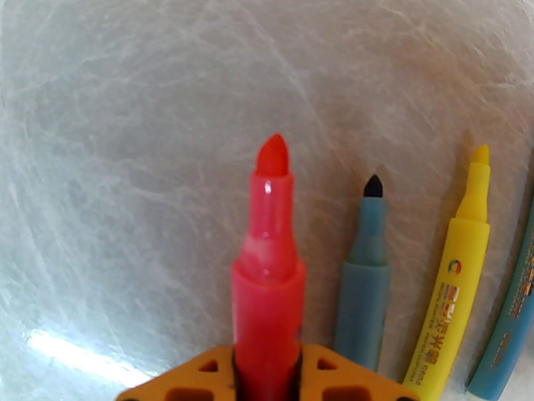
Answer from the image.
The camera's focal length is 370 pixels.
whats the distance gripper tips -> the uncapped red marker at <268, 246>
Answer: 4.0 cm
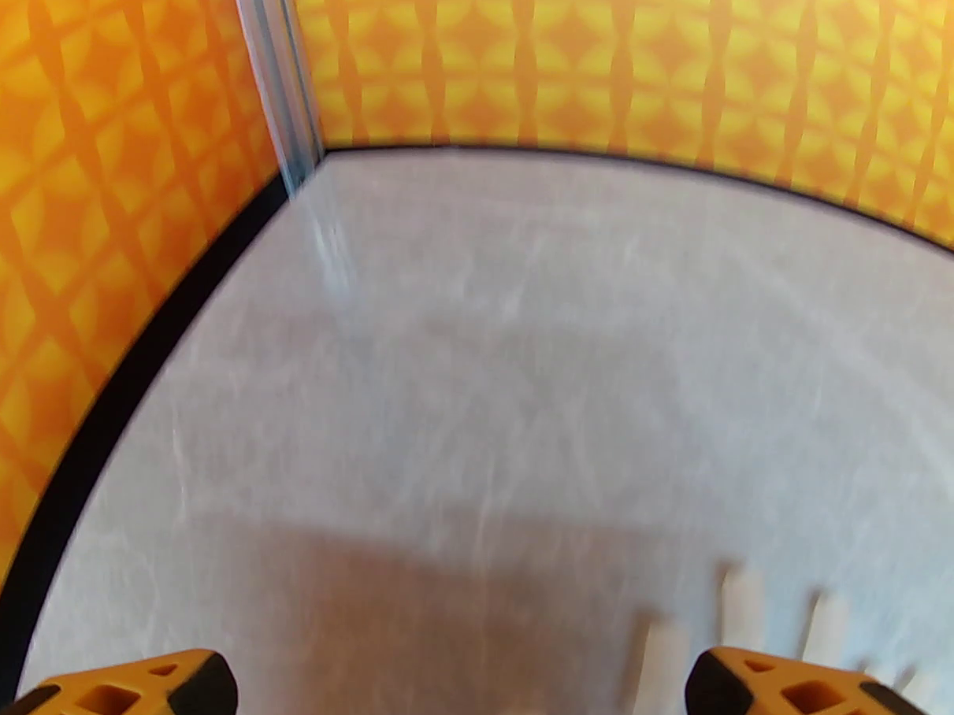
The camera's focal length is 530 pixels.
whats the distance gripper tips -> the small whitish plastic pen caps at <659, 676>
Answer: 10.5 cm
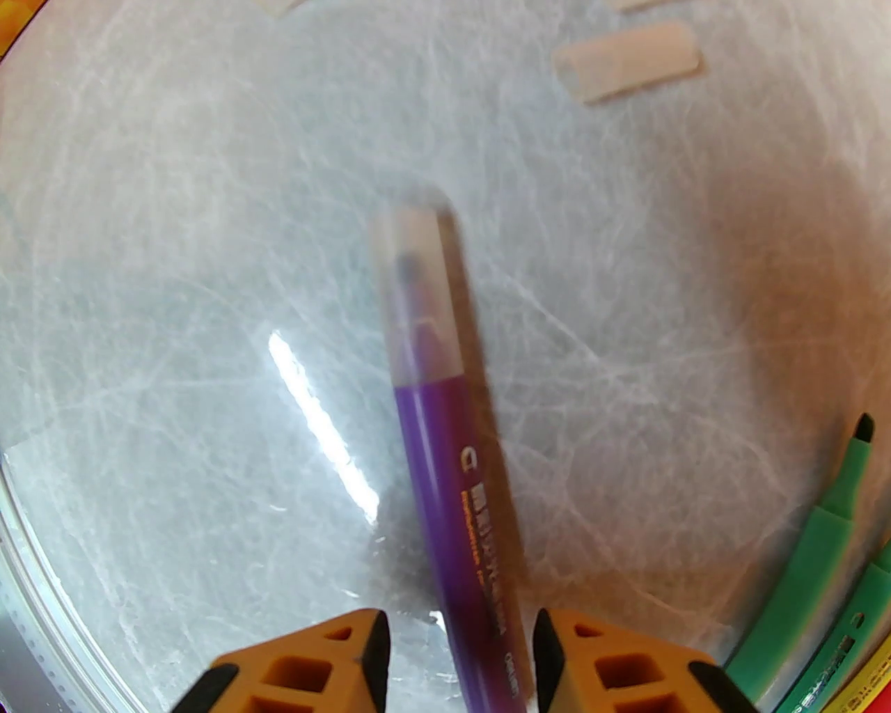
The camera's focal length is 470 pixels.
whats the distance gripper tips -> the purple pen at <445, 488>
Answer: 2.8 cm
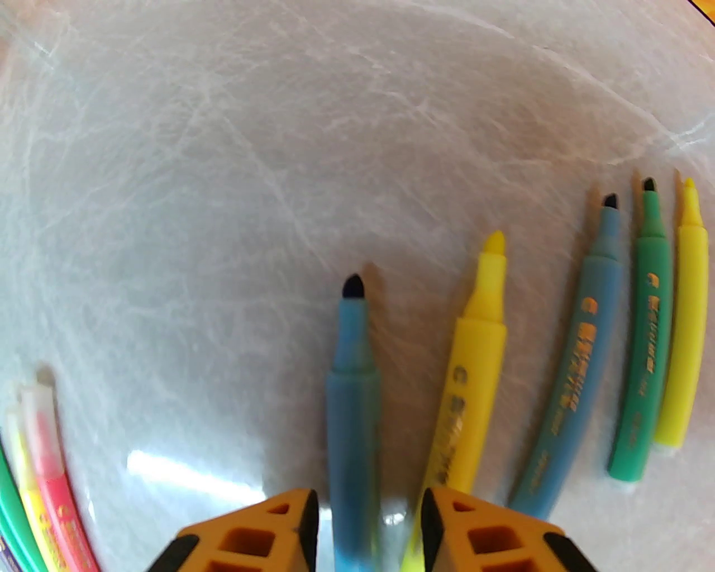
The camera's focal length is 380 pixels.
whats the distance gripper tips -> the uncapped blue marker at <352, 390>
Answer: 2.8 cm
